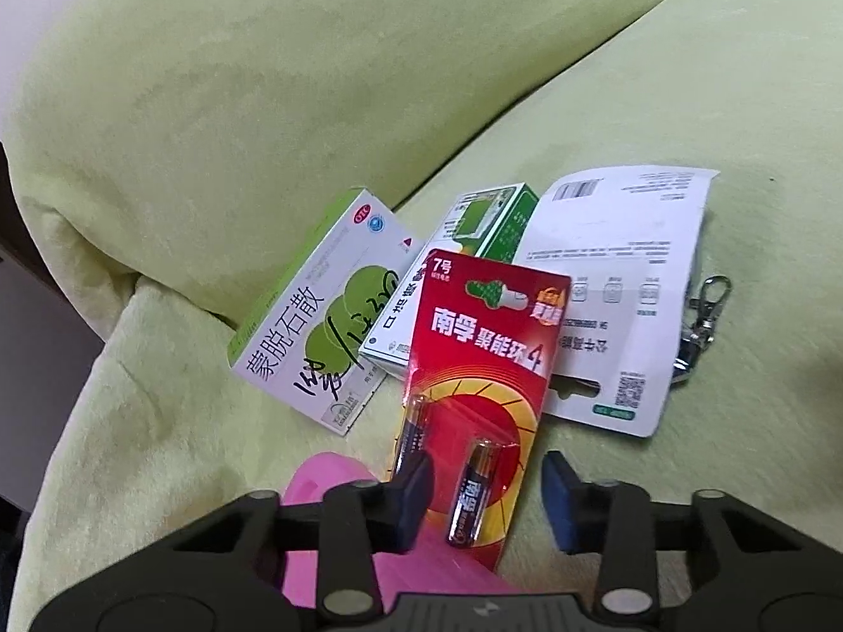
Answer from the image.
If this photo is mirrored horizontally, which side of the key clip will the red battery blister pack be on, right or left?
right

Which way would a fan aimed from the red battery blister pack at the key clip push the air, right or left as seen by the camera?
right

